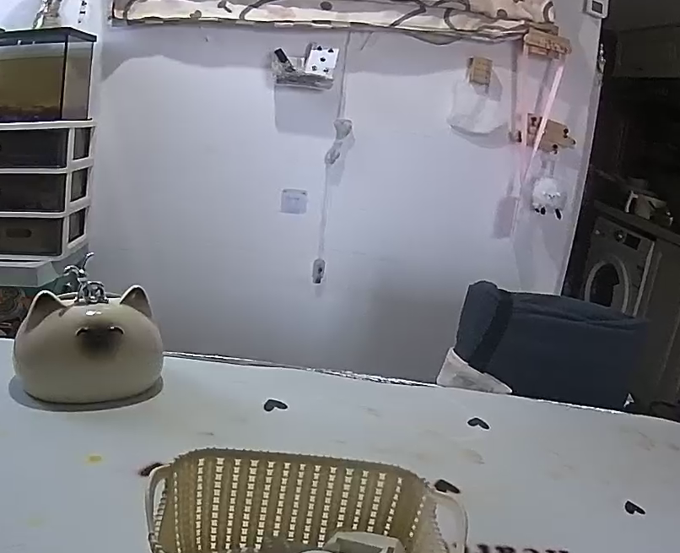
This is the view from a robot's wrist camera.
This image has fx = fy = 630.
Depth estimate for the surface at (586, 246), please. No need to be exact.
346 centimetres, roughly.
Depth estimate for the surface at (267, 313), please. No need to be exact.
149 centimetres, roughly.
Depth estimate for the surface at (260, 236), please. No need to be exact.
146 centimetres, roughly.
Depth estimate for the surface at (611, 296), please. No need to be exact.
312 centimetres, roughly.
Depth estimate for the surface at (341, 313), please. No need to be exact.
151 centimetres, roughly.
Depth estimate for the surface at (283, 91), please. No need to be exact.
137 centimetres, roughly.
